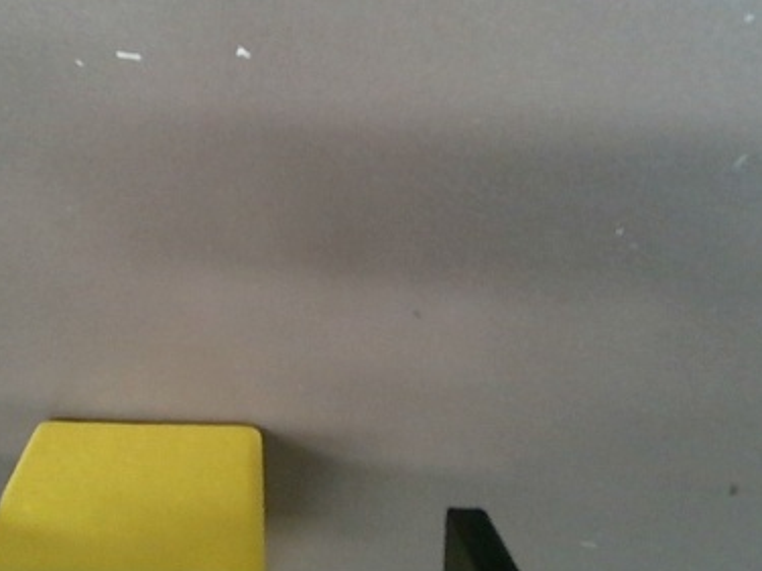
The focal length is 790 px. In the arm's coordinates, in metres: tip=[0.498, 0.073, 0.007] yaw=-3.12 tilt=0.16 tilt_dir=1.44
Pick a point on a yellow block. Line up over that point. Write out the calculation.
Yellow block: at (139, 563)
Going straight down, the gripper lands at: (221, 527)
Gap right in the picture ≈ -0.012 m
Gap up in the picture ≈ 0.015 m, after correcting for the viewing angle (in raw pixels, the point is below the landing spot)
Picture right, in the arm's axes = (cos(yaw), sin(yaw)) = (cos(-3.12), sin(-3.12)) = (-1.000, -0.022)
Picture up, in the arm's axes = (-sin(yaw), cos(yaw)) = (0.022, -1.000)
Move = gap right × picture right + gap up × picture up = -0.012 × (-1.000, -0.022) + 0.015 × (0.022, -1.000) = (0.012, -0.015) m
Target = tip + move = (0.498, 0.073) + (0.012, -0.015) = (0.510, 0.058) m
Length of the move = √(0.012² + (-0.015)²) = 0.019 m
Lined up before moving (within 0.02 m)? 0.019 < 0.02, so yes
